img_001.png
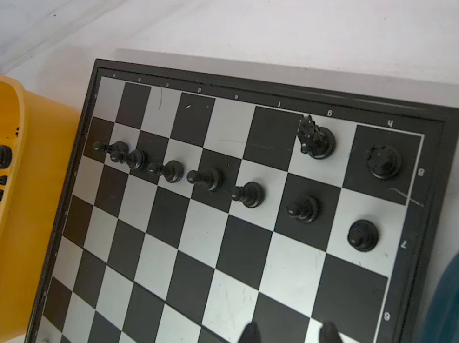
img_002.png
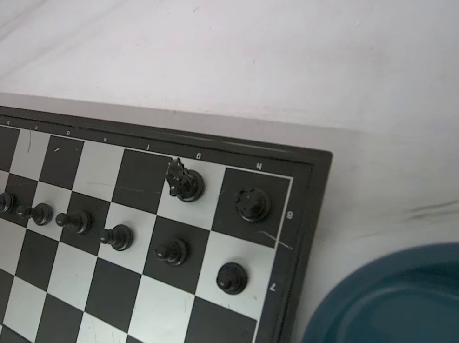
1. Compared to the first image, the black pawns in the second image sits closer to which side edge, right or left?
left
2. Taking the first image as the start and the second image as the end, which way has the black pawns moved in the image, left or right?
left
